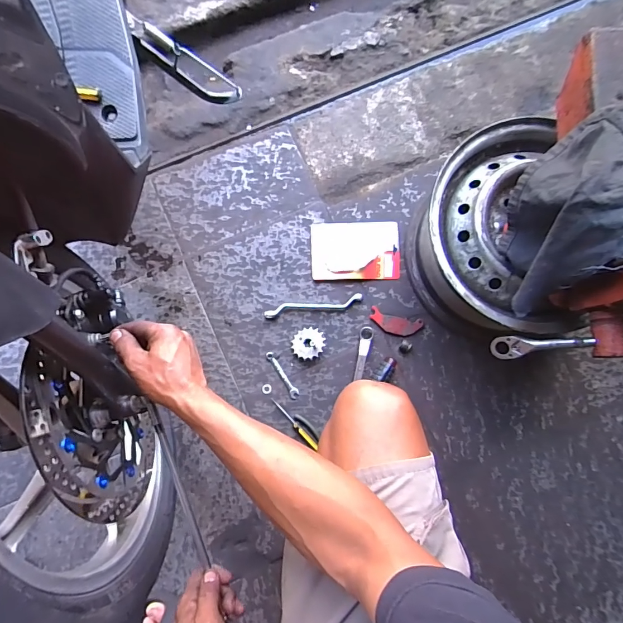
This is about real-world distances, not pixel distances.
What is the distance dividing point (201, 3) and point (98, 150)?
2.213 ft

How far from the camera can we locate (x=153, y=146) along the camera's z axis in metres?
0.821

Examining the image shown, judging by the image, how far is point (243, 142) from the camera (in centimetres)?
81.1

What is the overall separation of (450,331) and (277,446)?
47.8 cm

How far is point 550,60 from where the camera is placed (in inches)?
33.70

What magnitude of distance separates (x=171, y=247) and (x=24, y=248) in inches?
16.10

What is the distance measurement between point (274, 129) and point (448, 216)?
40.9 cm

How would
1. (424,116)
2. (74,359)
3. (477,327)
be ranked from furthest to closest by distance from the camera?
1. (424,116)
2. (477,327)
3. (74,359)

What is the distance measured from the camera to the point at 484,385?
721 mm

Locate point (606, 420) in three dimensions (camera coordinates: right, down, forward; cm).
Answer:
(56.5, 21.2, 71.3)

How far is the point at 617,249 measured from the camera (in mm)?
428

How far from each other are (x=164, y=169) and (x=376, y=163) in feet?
1.416

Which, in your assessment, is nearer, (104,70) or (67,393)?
(67,393)

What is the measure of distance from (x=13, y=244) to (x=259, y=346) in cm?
43.3

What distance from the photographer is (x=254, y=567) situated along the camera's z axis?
0.654 metres

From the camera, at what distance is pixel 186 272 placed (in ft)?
2.457

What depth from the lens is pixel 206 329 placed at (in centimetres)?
72.8

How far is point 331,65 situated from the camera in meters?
0.876

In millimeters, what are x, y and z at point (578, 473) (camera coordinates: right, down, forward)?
(503, 309, 694)

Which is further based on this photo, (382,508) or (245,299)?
(245,299)

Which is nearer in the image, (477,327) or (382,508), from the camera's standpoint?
(382,508)

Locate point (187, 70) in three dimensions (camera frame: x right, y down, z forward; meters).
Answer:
(-0.274, -0.523, 0.883)

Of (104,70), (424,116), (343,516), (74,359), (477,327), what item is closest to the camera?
(343,516)
